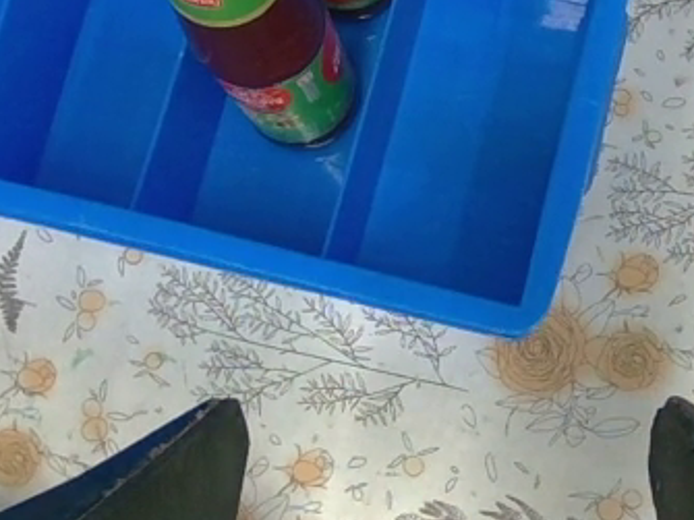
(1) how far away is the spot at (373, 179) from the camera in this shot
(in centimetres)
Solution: 41.0 cm
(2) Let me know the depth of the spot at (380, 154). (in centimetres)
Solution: 41.0 cm
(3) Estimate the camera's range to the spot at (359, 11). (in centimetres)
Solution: 42.4 cm
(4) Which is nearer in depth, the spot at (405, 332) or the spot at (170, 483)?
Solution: The spot at (170, 483)
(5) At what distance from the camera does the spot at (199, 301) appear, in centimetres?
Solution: 43.3 cm
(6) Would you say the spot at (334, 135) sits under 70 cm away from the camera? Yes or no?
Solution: Yes
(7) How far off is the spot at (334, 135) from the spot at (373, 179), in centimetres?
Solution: 3.1 cm
